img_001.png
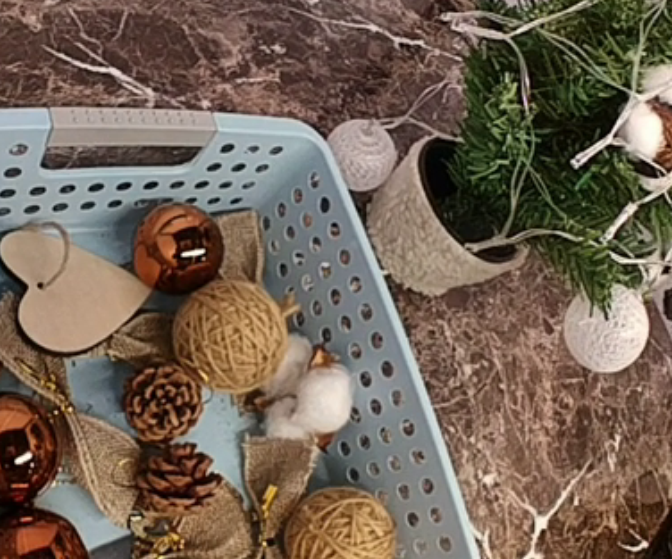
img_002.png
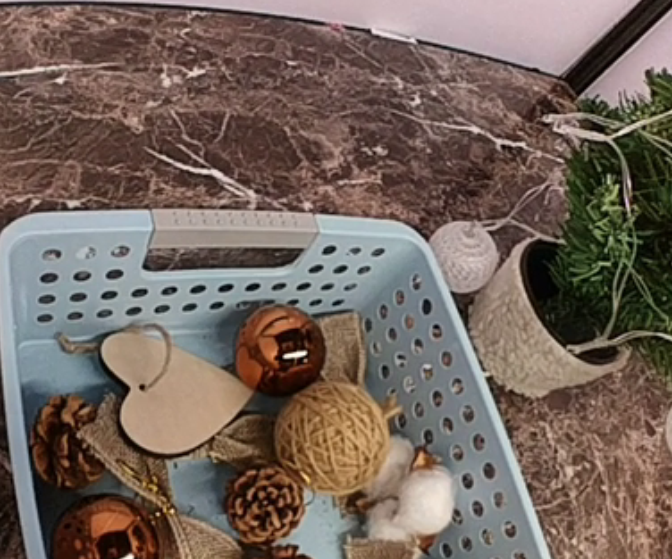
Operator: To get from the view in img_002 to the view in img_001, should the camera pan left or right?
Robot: Right
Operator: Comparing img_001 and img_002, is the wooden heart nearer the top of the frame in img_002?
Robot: No
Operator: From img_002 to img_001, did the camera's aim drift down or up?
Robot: Down
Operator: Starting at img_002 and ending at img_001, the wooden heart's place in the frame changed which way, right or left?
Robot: Left
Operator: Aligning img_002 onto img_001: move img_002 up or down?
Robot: Up
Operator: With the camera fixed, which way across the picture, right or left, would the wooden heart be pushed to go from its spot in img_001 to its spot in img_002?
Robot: Right
